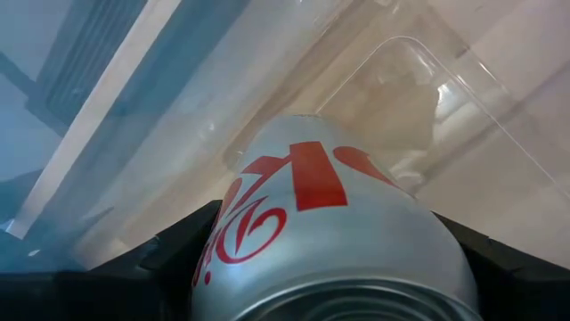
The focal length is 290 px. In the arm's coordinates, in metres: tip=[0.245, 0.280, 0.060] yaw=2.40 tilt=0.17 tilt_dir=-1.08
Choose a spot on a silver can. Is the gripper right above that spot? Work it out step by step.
Silver can: at (329, 233)
Where the gripper would land: (323, 163)
Offset right in the image ≈ 0.007 m
Offset up in the image ≈ 0.020 m (measured in the arm's xy plane; from this camera angle, the point appears below the landing spot)
Image right, in the arm's axes = (cos(yaw), sin(yaw)) = (cos(2.40), sin(2.40)) = (-0.737, 0.675)
Image up, in the arm's axes = (-sin(yaw), cos(yaw)) = (-0.675, -0.737)
Move = offset right × image right + offset up × image up = 0.007 × (-0.737, 0.675) + 0.020 × (-0.675, -0.737) = (-0.019, -0.010) m
New position = tip + move = (0.245, 0.280) + (-0.019, -0.010) = (0.226, 0.270) m
Length of the move = √((-0.019)² + (-0.010)²) = 0.021 m
Lined up (within 0.02 m)? 0.021 ≥ 0.02, so no
